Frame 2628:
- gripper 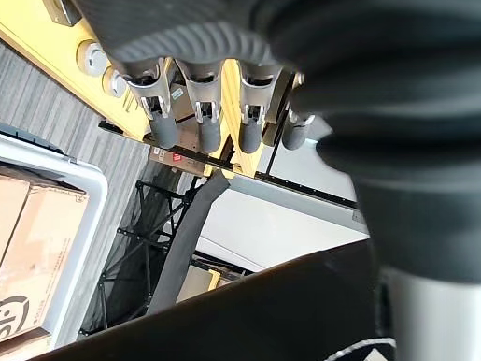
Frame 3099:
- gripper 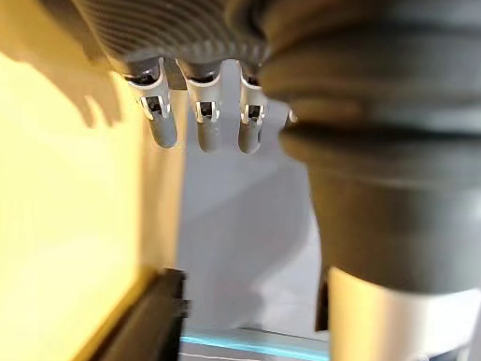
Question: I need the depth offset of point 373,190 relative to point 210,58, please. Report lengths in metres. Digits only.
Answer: -0.036

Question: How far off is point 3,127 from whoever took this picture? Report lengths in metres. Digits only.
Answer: 0.082

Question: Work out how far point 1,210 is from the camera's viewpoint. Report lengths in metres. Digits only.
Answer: 0.082

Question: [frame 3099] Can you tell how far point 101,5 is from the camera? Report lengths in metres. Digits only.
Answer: 0.071

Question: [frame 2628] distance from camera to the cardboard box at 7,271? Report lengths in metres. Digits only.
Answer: 0.364

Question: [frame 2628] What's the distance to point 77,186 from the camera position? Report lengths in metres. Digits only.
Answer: 0.505

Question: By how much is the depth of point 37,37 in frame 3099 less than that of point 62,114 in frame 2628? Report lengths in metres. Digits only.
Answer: 0.871

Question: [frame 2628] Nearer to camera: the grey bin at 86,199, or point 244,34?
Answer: point 244,34

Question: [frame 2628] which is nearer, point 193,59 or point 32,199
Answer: point 193,59

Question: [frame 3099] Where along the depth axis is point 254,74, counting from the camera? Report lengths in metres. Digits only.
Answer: 0.114

